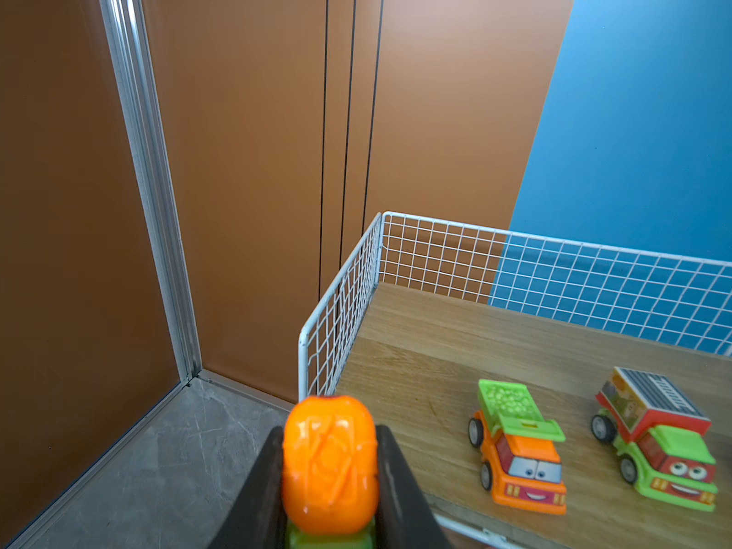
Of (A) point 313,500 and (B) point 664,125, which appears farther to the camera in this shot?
(B) point 664,125

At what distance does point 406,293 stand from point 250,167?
36.0cm

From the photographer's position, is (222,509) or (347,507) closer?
(347,507)

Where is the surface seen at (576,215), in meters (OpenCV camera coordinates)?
(0.258, -0.070, 0.416)

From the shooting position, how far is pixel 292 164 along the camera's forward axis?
482 millimetres

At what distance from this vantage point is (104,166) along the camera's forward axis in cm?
46.4

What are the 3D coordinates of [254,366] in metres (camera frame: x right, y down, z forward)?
(-0.266, 0.202, 0.704)

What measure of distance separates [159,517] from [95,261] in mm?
408

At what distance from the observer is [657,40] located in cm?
33.5

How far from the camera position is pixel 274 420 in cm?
64.3

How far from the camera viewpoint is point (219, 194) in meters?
0.541

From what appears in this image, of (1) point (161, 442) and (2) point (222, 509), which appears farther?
(1) point (161, 442)

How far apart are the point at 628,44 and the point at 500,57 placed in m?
0.116

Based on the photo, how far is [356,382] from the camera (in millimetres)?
201

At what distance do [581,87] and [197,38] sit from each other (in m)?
0.522

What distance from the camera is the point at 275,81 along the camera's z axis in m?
0.437

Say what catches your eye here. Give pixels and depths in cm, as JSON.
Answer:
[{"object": "orange car", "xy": [515, 450], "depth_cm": 14.2}, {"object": "green car", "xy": [657, 446], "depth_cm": 16.1}]

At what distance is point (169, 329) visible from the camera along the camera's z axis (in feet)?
2.181
